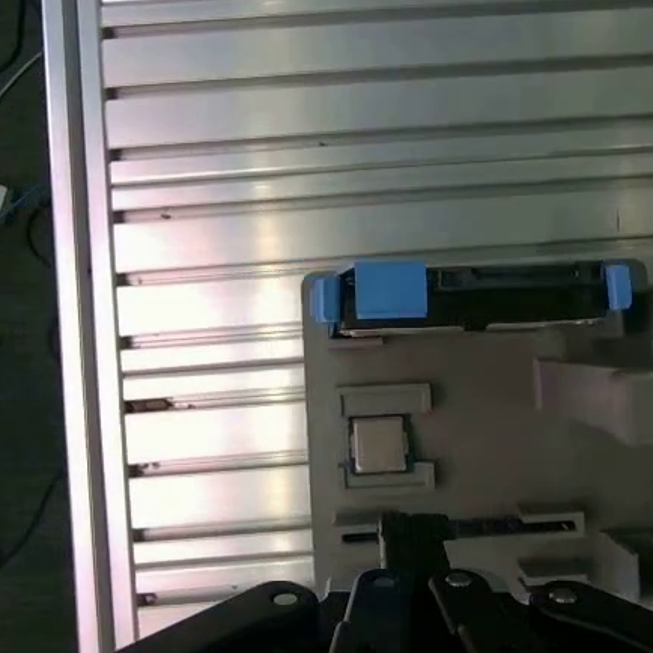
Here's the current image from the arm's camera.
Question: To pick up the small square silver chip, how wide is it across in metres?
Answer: 0.034

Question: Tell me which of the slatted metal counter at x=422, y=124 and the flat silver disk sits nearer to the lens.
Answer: flat silver disk

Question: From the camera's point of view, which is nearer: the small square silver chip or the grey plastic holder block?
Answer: grey plastic holder block

